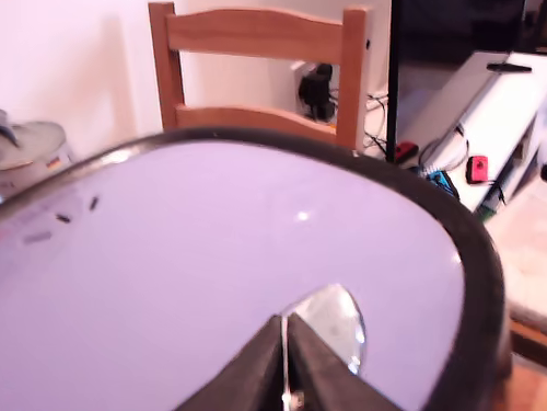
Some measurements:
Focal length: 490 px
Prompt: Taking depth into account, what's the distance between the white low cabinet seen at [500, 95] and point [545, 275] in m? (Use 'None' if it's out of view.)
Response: 0.661

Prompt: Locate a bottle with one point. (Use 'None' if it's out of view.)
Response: None

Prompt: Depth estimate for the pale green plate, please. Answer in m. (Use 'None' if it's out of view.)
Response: None

